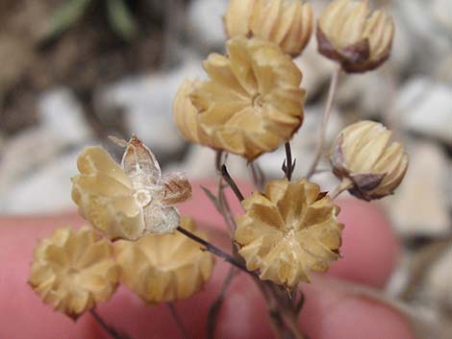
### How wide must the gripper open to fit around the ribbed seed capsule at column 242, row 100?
0.8 cm

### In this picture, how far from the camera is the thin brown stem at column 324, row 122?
10.9 cm

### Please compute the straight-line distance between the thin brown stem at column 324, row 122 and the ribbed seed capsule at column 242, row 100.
1.3 cm

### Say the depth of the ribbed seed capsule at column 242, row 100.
9.8 cm

